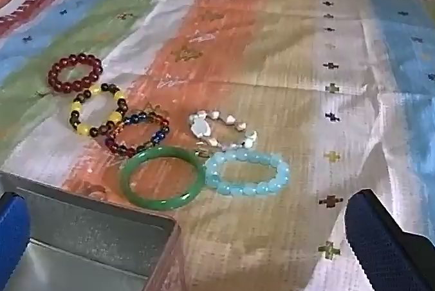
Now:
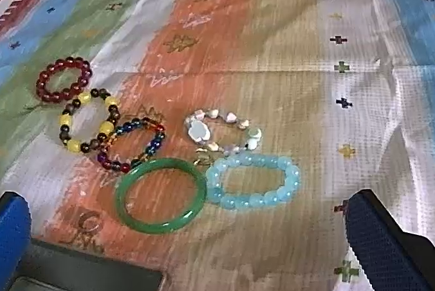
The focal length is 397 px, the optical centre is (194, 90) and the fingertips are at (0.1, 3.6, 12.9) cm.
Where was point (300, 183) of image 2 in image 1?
[289, 178]
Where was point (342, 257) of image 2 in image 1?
[325, 239]
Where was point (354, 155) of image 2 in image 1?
[338, 160]
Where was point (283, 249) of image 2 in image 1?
[272, 230]
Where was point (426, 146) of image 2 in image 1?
[403, 159]
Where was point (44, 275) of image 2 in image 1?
[50, 235]
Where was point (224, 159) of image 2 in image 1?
[222, 153]
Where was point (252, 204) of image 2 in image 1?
[246, 192]
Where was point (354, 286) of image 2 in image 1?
[335, 263]
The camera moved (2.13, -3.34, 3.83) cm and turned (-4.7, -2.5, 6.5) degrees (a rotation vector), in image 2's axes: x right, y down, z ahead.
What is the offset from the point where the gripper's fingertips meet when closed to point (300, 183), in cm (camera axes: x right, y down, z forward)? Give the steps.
In image 1: (289, 178)
Lens distortion: small
Without the rotation = (289, 178) rotated by (4.7, 2.5, -6.5) degrees = (314, 133)
Parallax in y = 133 - 183 = -50 px
Pixels from centre = 133 - 90 = 43 px
Depth = (focal length × move down - pixels from centre × move ahead) / parallax = (397 × (-3.34) - 43 × 3.83) / (-50) = (-1325.98 - 164.69) / (-50) = -1490.67 / (-50) = 29.8 cm
Right of the camera ≈ 8.3 cm
Down from the camera ≈ 7.3 cm
From the fingertips = (right, down, depth) - fingertips = (8.3, 7.3, 29.8) - (0.1, 3.6, 12.9) = (8.2, 3.7, 16.9) cm
Is that point where the fingertips would close? no
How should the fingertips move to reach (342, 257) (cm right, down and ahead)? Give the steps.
In image 1: (325, 239)
Lens distortion: too large to triangulate
Depth by eye ≈ 22.7 cm
Right of the camera ≈ 9.5 cm
Down from the camera ≈ 10.8 cm
From the fingertips = (right, down, depth) - fingertips = (9.5, 10.8, 22.7) - (0.1, 3.6, 12.9) = (9.4, 7.2, 9.8) cm
Is that point where the fingertips would close? no
